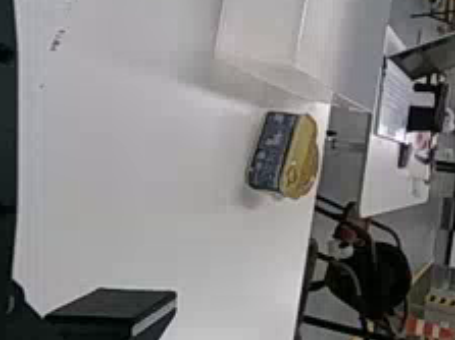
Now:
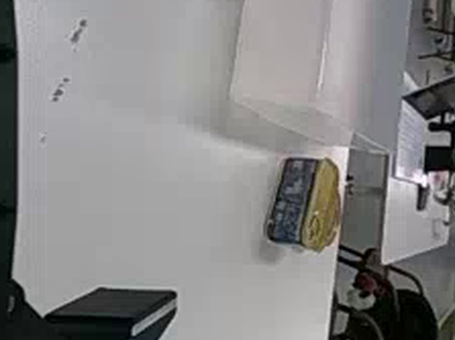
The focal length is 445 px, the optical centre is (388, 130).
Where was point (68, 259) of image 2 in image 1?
[66, 193]
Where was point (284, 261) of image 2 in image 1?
[263, 208]
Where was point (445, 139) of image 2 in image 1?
[429, 100]
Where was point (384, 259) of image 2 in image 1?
[363, 212]
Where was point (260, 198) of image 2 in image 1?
[242, 148]
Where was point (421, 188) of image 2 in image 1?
[403, 147]
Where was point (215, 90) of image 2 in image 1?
[200, 45]
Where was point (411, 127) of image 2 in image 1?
[395, 86]
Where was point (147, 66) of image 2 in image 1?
[137, 21]
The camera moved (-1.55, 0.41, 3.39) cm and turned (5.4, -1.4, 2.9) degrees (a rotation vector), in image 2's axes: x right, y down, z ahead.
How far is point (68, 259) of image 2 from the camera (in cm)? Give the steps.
Same point in image 1: (66, 193)
Lens distortion: small
Corrected for the turn = (66, 193) rotated by (-5.4, 1.4, -2.9) degrees = (81, 251)
Disparity in x = 81 - 68 = 13 px
Pixels from centre = 81 - 388 = -307 px
Depth = (focal length * move right - pixels from centre * move ahead) / disparity = (445 * (-1.55) - (-307) * 3.39) / 13 = (-689.75 - (-1040.73)) / 13 = 350.98 / 13 = 27.0 cm
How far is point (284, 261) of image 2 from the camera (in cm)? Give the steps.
Same point in image 1: (263, 208)
Lens distortion: small
Corrected for the turn = (263, 208) rotated by (-5.4, 1.4, -2.9) degrees = (277, 258)
Disparity in x = 277 - 284 = -7 px, too small to triangulate
Estimated depth ~ 50.7 cm
